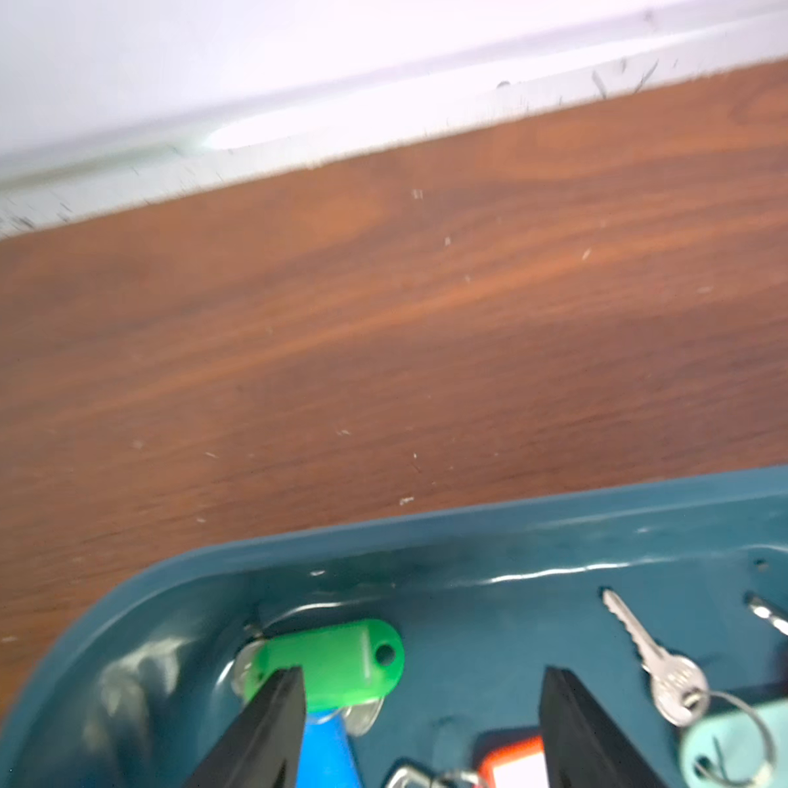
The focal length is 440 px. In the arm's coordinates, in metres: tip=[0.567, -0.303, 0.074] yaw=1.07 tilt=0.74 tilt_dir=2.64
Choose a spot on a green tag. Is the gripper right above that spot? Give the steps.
Green tag: at (335, 658)
Where the gripper would land: (414, 638)
Offset right in the image: about -0.023 m
Offset up in the image: about -0.004 m
Image right, in the arm's axes = (cos(yaw), sin(yaw)) = (cos(1.07), sin(1.07)) = (0.480, 0.877)
Image up, in the arm's axes = (-sin(yaw), cos(yaw)) = (-0.877, 0.480)
Move = offset right * image right + offset up * image up = -0.023 * (0.480, 0.877) + (-0.004) * (-0.877, 0.480) = (-0.008, -0.022) m
Target = tip + move = (0.567, -0.303) + (-0.008, -0.022) = (0.559, -0.325) m
Length of the move = sqrt((-0.008)^2 + (-0.022)^2) = 0.023 m
Lined up (within 0.02 m)? 0.023 >= 0.02, so no
